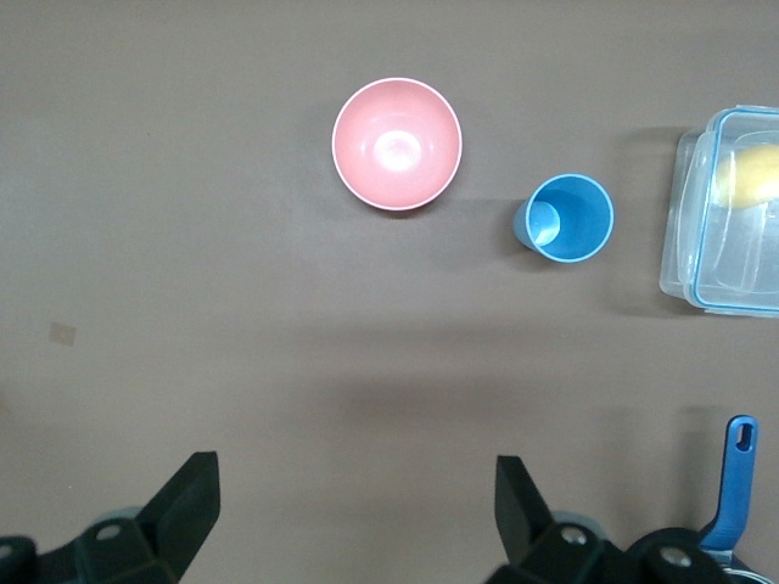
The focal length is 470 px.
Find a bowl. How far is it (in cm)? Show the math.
Location: (396, 133)
Endpoints: (397, 78), (397, 209)
Size in the image = 209 − 78 = 131 px
Actual size ≈ 13.6 cm
Distance = focal length × actual size ÷ size in the image = 470 × 13.6 ÷ 131 = 48.8 cm
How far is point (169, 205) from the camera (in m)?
0.55
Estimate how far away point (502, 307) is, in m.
0.56
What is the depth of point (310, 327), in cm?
56.2
